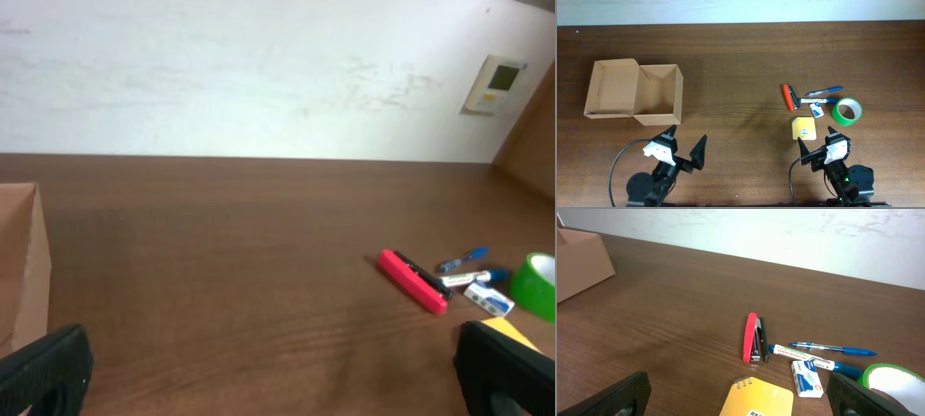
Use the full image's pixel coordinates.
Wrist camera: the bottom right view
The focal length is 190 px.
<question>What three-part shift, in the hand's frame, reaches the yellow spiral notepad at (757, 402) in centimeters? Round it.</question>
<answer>right: 2 cm, down: 13 cm and forward: 9 cm</answer>
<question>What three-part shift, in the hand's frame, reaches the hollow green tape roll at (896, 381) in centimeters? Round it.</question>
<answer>right: 21 cm, down: 11 cm and forward: 11 cm</answer>
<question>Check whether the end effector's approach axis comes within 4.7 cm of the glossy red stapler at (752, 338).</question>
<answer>no</answer>
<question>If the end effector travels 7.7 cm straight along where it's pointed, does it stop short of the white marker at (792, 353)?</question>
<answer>yes</answer>
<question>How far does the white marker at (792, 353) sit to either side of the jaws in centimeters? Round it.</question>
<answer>right: 8 cm</answer>
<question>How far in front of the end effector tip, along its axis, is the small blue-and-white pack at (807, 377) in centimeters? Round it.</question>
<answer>13 cm</answer>
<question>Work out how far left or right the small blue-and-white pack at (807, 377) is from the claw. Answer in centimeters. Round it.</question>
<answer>right: 9 cm</answer>
